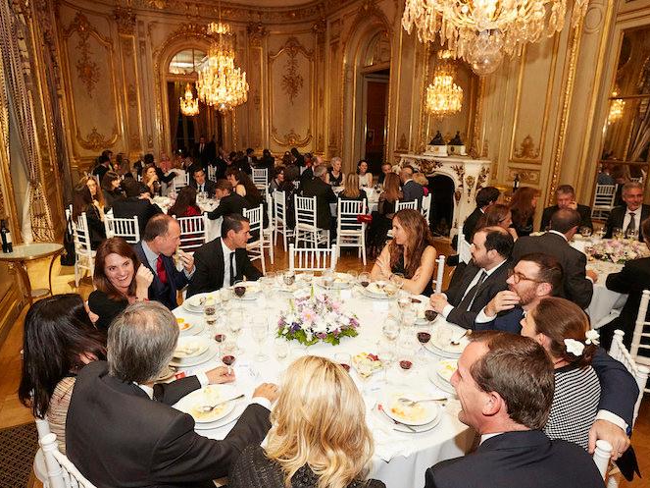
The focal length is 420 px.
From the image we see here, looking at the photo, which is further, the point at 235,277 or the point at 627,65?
the point at 627,65

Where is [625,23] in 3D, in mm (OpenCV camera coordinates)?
(3868, -2848, 5583)

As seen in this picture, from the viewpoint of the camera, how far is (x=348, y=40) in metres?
10.5

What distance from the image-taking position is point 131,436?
1.28 meters

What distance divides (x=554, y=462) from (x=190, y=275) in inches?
114

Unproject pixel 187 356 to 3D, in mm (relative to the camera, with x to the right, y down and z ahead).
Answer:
(-678, 556, 2077)

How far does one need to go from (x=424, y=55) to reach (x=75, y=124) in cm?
792

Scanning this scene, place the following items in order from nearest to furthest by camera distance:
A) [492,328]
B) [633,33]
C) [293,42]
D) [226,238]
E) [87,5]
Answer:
[492,328] < [226,238] < [633,33] < [87,5] < [293,42]

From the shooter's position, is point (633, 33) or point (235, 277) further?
point (633, 33)

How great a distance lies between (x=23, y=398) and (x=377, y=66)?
9823mm

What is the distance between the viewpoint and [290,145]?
12.5 m

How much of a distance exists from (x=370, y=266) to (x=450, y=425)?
477cm

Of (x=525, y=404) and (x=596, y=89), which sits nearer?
(x=525, y=404)

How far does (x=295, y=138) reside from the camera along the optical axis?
41.1 feet

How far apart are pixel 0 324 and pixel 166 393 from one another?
10.3 ft

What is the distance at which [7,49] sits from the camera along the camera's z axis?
525 centimetres

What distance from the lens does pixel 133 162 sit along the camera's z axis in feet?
35.8

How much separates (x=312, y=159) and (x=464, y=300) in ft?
25.3

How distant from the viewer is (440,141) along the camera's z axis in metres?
8.17

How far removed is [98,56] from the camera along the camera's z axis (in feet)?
33.0

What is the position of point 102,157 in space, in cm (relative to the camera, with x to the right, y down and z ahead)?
(-478, -185, 898)

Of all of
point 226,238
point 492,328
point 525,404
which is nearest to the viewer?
point 525,404

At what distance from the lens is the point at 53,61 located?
27.5ft
